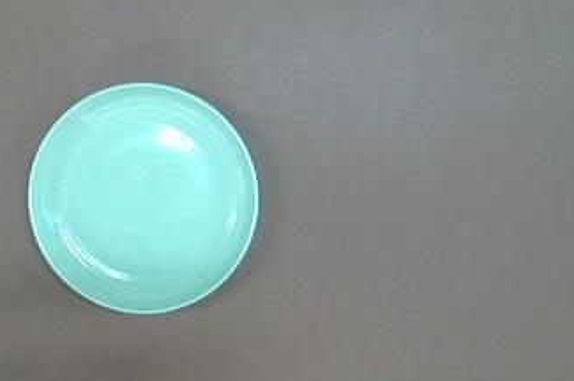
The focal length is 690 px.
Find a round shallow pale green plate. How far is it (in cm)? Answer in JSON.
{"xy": [142, 179], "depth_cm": 60.7}
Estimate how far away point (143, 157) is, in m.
0.604
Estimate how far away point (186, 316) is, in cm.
62.7
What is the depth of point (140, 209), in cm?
61.1
